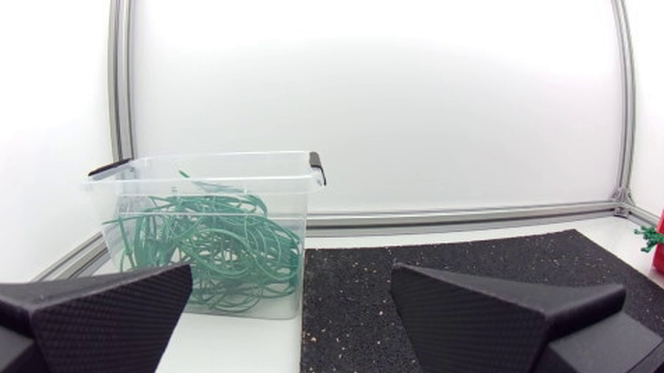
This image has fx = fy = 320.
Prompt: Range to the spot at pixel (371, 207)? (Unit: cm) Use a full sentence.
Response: From the lens, the spot at pixel (371, 207) is about 65 cm away.

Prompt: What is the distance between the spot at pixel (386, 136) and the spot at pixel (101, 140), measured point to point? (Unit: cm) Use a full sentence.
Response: The Euclidean distance from the spot at pixel (386, 136) to the spot at pixel (101, 140) measures 56 cm.

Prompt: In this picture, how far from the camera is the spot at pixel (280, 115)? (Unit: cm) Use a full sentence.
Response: The camera sees the spot at pixel (280, 115) at a depth of 59 cm.

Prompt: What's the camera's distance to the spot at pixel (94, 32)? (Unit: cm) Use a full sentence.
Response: The image puts the spot at pixel (94, 32) at a depth of 42 cm.

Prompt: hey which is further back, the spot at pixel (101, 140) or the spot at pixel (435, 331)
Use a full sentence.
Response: When the spot at pixel (101, 140) and the spot at pixel (435, 331) are compared by camera distance, the farther is the spot at pixel (101, 140).

